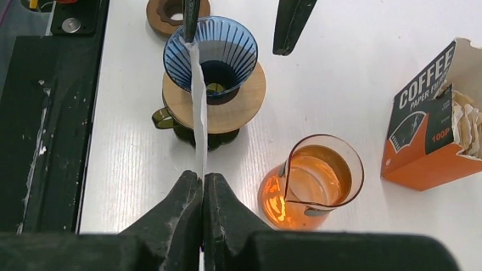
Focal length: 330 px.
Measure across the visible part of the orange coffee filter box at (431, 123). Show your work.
Actual size ~ 15.4 cm
Edge pixels: (431, 61), (431, 187)
Size in pixels = 187 - 61 = 126 px
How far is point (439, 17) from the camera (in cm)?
54.5
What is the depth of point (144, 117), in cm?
47.1
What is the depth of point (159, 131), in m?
0.464
